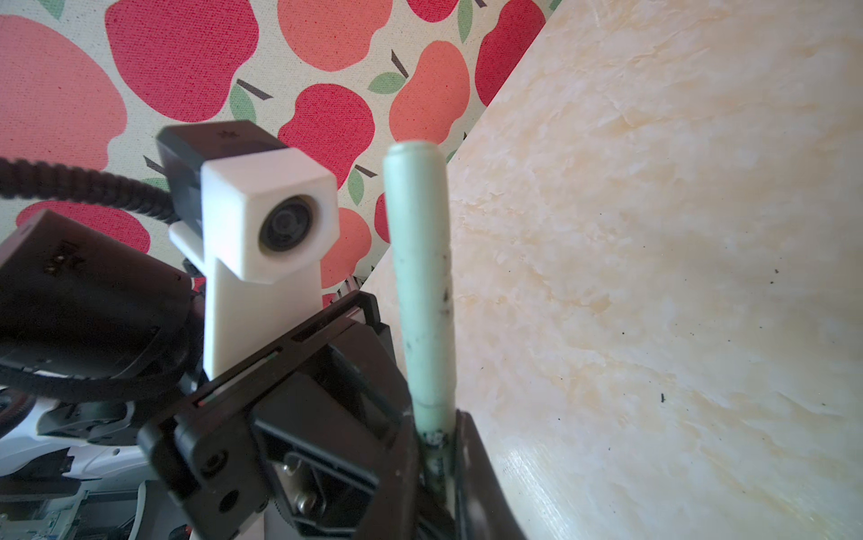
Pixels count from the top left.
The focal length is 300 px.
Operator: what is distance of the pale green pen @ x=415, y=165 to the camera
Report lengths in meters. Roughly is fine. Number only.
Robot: 0.06
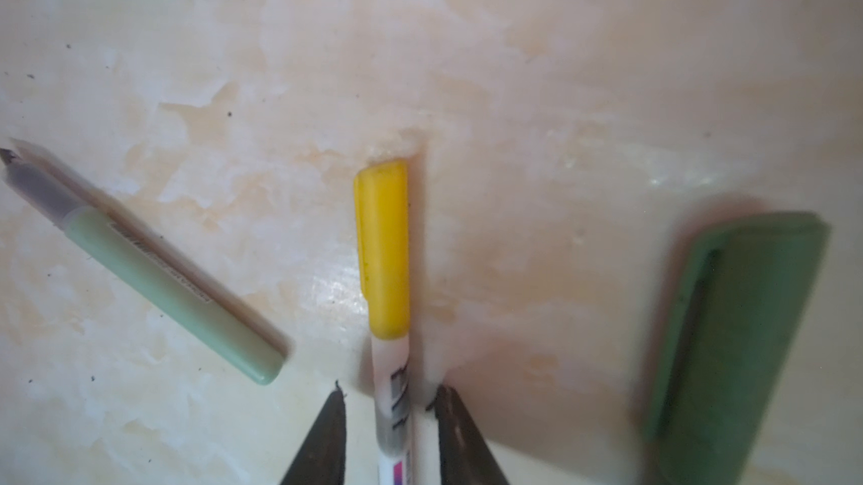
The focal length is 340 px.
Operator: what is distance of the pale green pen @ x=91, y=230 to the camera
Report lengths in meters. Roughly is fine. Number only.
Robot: 0.11
